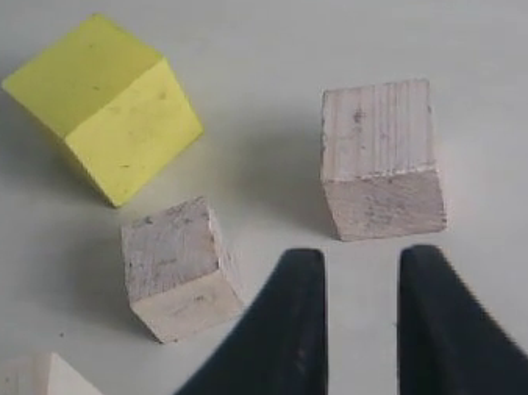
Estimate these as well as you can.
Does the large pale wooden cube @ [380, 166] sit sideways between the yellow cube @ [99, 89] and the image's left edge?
No.

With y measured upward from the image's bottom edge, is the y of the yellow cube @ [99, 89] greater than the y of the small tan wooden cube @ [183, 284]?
Yes.

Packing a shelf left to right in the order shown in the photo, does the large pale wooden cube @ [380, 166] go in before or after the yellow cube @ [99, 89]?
After.

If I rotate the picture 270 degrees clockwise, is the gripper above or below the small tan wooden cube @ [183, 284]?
Above.

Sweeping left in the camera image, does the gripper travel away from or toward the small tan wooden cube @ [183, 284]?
Toward.

